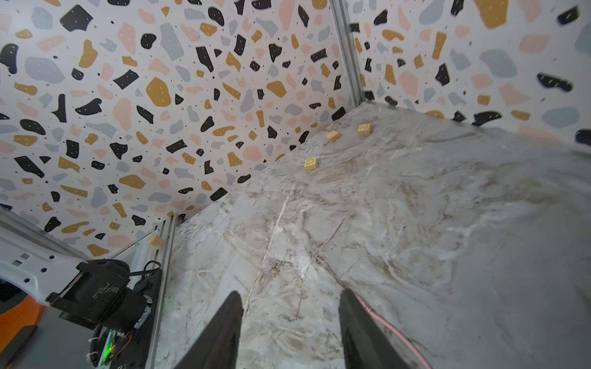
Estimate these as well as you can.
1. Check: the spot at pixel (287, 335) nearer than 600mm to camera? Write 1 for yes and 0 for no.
1
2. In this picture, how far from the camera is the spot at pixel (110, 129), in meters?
0.544m
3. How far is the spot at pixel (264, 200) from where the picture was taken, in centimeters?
53.2cm
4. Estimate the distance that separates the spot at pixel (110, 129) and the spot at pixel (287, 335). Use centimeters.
62.5cm
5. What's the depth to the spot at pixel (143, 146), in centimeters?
58.4cm
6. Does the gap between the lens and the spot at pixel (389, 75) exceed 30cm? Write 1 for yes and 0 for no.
1
